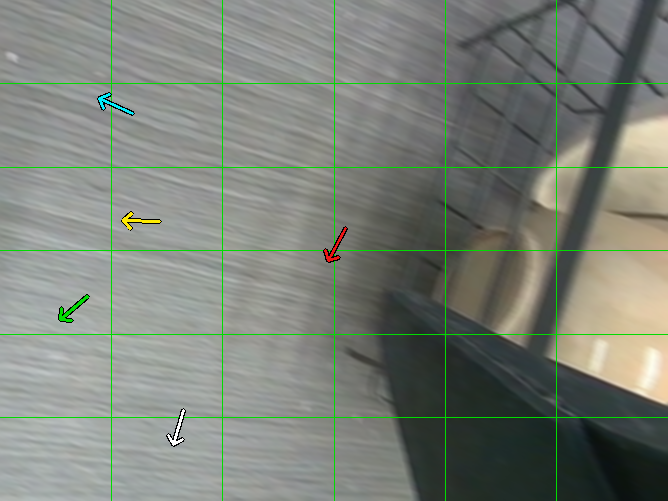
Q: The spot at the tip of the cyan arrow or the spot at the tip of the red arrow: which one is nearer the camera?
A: The spot at the tip of the cyan arrow is closest.
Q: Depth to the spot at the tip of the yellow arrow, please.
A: Maybe 31.0 cm.
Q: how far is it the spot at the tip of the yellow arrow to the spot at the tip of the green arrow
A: 4.8 cm
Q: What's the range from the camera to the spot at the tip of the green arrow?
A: Somewhere near 29.6 cm.
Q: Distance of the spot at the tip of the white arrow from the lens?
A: It's roughly 33.6 cm from the lens.
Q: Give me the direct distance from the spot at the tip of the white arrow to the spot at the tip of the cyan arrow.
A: I get 15.2 cm.
